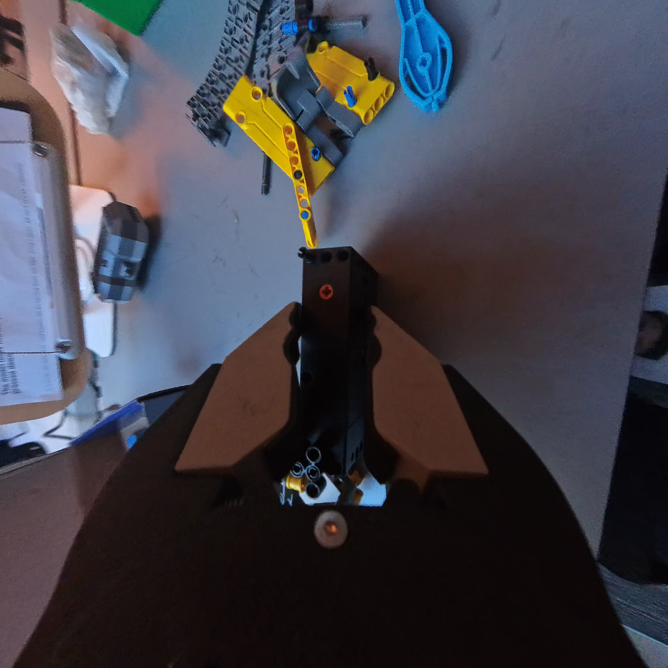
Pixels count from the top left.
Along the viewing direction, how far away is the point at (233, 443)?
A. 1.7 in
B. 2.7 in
B
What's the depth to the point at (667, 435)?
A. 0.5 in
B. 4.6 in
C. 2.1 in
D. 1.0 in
B
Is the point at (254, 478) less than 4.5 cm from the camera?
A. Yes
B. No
B
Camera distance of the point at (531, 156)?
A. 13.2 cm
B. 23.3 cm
A
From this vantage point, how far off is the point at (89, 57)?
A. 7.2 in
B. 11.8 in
B
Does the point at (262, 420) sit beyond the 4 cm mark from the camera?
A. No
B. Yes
B
